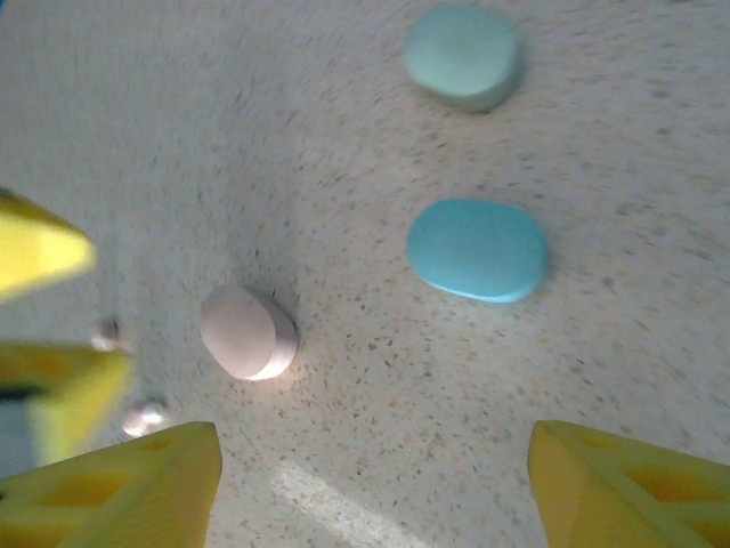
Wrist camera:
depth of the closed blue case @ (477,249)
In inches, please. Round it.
~7 in

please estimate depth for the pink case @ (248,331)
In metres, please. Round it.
~0.23 m

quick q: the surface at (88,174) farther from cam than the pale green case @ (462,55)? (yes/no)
Yes

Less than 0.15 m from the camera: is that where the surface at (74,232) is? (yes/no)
No

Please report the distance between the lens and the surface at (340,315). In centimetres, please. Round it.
~24 cm

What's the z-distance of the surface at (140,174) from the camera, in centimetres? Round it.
~34 cm

